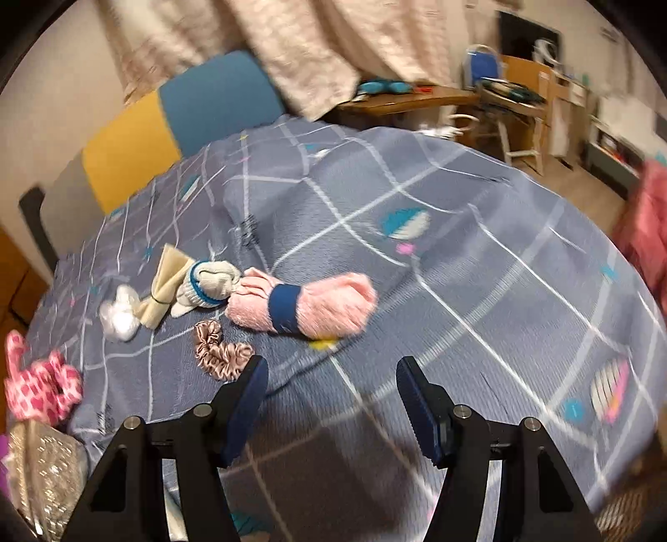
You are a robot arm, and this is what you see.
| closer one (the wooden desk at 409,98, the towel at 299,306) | The towel |
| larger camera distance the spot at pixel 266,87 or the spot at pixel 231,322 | The spot at pixel 266,87 |
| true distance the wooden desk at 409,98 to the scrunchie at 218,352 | 34 inches |
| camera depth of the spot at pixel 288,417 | 7 inches |
